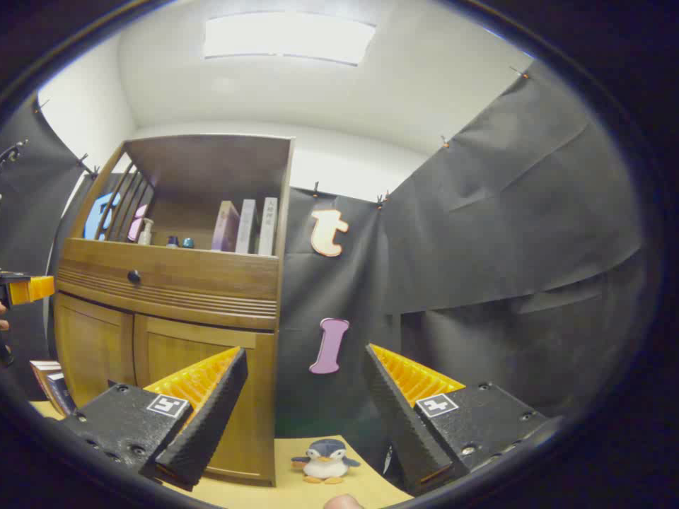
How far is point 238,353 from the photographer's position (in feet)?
0.43

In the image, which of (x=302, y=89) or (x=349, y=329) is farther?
(x=302, y=89)

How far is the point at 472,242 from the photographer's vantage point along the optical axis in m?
0.63

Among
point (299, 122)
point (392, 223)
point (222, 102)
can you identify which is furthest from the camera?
point (299, 122)

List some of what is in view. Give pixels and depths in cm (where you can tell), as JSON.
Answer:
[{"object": "cabinet", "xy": [167, 297], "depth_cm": 30.4}, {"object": "penguin toy", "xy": [325, 459]}]

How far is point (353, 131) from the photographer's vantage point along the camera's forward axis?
2.05 m

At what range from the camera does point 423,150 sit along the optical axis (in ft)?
7.50

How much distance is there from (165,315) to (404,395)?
391mm

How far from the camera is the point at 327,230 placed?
1123mm

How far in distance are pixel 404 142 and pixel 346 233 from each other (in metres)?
1.80

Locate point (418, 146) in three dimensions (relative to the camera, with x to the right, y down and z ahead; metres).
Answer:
(0.955, -1.387, 2.232)

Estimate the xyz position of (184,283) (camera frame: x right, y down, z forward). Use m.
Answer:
(-0.267, 0.058, 0.325)

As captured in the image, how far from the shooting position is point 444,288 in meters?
0.69

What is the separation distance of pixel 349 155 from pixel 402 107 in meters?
0.86

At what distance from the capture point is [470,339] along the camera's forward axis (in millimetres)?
544

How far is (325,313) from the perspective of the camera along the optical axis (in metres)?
0.96

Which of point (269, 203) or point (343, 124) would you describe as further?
point (343, 124)

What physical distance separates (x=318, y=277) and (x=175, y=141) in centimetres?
84.7
